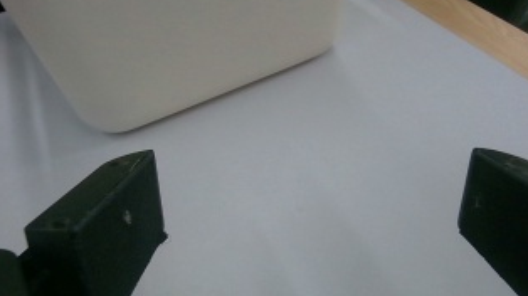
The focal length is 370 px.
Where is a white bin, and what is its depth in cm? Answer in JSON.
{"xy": [174, 44], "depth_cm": 25.6}
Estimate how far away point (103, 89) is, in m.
0.256
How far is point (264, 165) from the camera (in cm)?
27.7
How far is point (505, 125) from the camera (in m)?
0.300
